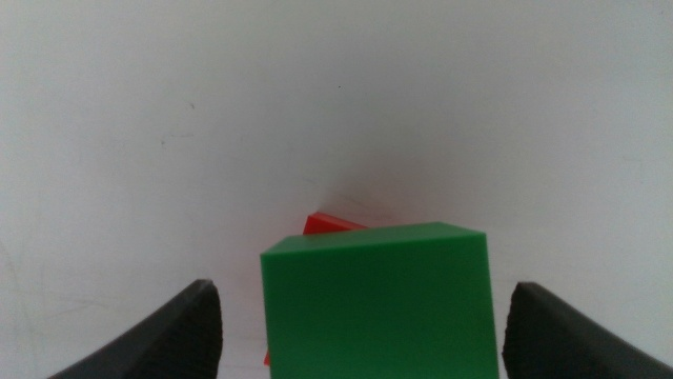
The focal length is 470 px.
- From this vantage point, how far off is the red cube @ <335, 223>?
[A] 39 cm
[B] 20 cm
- [B] 20 cm
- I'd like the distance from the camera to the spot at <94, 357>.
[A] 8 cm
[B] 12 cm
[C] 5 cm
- [A] 8 cm
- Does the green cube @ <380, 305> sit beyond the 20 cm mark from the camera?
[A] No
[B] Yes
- [A] No
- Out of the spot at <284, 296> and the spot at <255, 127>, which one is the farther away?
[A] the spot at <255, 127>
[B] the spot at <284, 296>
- [A] the spot at <255, 127>
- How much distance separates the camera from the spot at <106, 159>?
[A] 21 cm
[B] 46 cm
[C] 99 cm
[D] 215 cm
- [A] 21 cm
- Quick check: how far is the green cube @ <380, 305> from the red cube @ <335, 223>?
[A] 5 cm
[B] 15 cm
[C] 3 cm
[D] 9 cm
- [D] 9 cm
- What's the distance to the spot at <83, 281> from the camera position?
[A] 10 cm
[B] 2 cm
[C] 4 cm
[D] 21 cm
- [D] 21 cm
